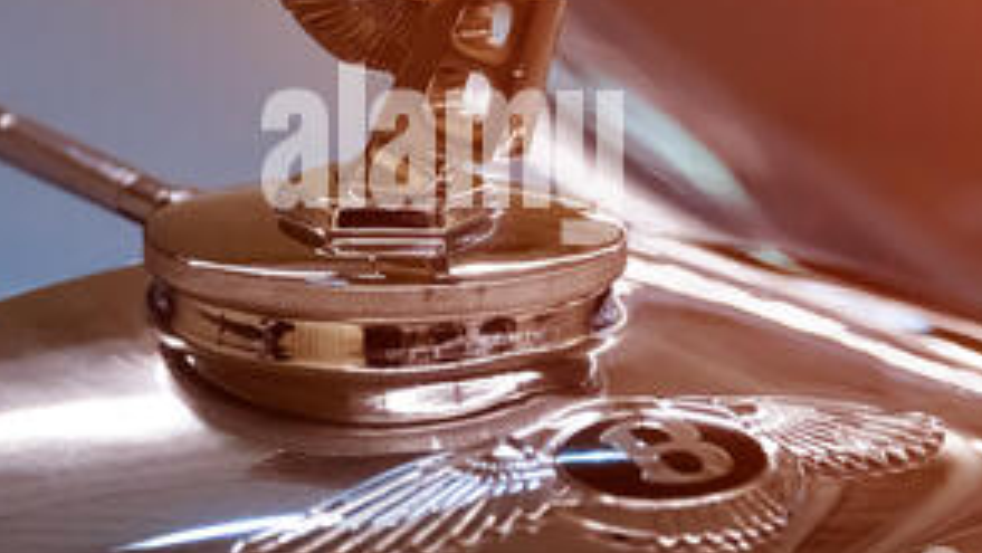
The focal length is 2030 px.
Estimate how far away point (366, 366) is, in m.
0.295
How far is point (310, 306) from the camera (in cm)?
29.2
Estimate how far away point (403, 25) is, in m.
0.307
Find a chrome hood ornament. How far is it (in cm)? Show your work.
Pixel: (608, 484)
Edge pixels: (232, 551), (943, 430)
Size in the image = sqrt((943 - 232)^2 + (551 - 430)^2) = 721 px
Physical size ≈ 10.0 cm
Depth = focal length * physical size / size in the image = 2030 * 10.0 / 721 = 28.2 cm
